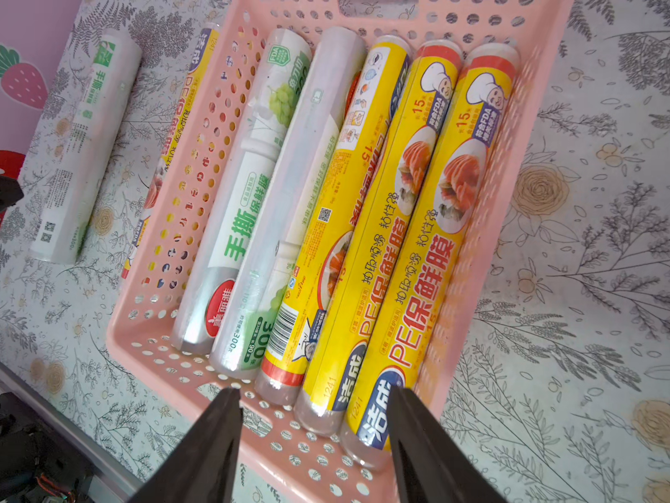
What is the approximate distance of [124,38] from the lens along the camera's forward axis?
0.355 metres

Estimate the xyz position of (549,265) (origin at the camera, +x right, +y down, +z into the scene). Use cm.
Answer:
(16.2, 1.0, 23.1)

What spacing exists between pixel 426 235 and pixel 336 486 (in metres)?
0.169

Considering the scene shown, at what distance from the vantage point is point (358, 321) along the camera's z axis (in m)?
0.222

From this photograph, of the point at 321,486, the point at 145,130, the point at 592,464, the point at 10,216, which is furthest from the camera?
the point at 10,216

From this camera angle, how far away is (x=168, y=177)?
24.1 centimetres

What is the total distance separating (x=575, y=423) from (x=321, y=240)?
21.7 centimetres

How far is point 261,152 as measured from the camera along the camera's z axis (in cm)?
26.8

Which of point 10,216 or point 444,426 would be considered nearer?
point 444,426

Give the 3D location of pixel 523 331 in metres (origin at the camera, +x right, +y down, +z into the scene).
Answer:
(0.142, 0.056, 0.228)

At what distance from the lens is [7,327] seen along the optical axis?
0.386 metres

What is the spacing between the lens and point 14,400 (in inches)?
13.75

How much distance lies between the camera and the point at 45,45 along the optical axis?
452 mm

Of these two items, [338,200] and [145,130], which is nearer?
[338,200]

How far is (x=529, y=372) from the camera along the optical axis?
224 millimetres

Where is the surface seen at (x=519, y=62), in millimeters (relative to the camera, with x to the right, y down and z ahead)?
(138, -133, 224)

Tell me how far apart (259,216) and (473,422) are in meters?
0.234

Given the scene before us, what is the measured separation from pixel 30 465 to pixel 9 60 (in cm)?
57.7

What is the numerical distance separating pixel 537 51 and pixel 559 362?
0.200 meters

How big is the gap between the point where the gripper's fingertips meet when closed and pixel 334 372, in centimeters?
12.9

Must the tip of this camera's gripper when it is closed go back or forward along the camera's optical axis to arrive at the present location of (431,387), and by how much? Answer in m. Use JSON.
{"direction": "forward", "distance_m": 0.077}

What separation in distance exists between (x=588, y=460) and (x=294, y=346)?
214mm

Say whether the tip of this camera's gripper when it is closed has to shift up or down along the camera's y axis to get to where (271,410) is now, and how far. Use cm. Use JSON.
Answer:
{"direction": "down", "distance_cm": 6.9}

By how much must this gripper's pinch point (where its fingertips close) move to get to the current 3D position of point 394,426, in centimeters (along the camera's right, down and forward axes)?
(2.5, 0.0, -0.9)

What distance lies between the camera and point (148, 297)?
0.829 ft

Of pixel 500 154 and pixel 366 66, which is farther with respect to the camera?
pixel 366 66

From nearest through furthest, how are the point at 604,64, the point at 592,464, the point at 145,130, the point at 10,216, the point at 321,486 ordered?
the point at 321,486
the point at 592,464
the point at 604,64
the point at 145,130
the point at 10,216
